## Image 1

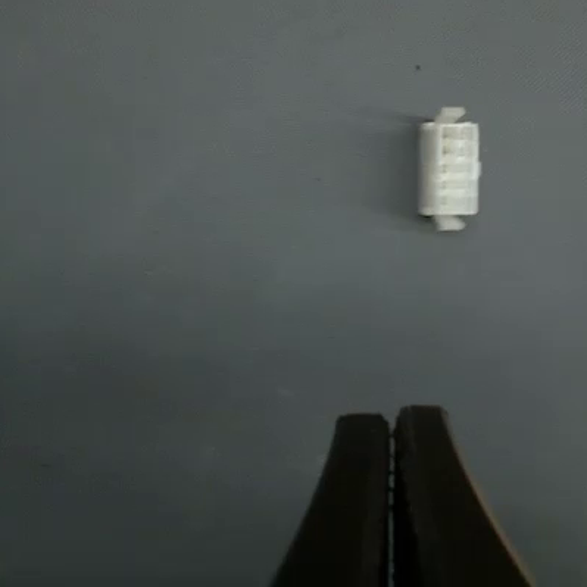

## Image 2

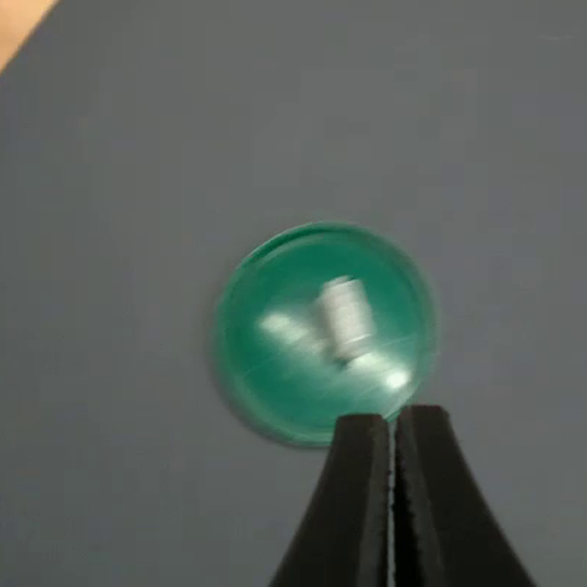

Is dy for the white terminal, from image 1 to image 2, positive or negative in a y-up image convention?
negative

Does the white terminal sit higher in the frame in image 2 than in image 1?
no

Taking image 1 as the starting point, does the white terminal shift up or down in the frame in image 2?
down

